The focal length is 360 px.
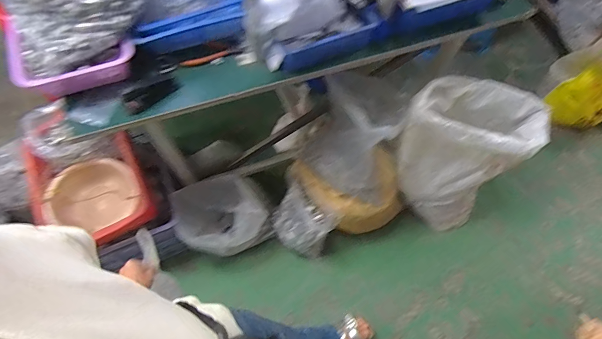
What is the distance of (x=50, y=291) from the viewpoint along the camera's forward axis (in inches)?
7.92

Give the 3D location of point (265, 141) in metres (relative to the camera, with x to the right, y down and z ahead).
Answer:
(-0.132, -0.104, 1.340)

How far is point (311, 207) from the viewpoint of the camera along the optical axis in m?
1.297

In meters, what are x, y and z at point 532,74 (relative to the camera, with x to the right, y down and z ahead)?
(1.190, -0.487, 1.850)

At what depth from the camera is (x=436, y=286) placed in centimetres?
134.3

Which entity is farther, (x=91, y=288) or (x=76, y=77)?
(x=76, y=77)

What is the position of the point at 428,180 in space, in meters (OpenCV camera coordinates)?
(0.426, 0.037, 1.205)

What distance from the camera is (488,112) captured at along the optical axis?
112.8 centimetres

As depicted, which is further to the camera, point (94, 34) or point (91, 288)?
point (94, 34)

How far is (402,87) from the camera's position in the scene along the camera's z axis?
1569 millimetres

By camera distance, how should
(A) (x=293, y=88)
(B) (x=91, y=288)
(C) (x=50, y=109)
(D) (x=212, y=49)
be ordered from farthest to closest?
(A) (x=293, y=88)
(C) (x=50, y=109)
(D) (x=212, y=49)
(B) (x=91, y=288)

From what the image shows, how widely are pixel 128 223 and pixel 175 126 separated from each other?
1.699 feet

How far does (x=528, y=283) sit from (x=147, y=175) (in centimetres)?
147.7

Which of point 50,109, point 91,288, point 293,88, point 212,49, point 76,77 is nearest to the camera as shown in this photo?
point 91,288

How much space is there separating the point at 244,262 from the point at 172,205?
372mm

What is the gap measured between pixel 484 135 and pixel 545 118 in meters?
0.231

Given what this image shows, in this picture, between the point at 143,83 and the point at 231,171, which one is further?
the point at 231,171

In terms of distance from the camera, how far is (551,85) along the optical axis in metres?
1.653

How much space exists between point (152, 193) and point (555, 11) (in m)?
1.909

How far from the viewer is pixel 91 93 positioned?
0.814 metres

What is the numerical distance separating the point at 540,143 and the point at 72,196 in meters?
1.390

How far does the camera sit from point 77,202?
43.08 inches

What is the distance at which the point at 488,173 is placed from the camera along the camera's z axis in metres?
1.131
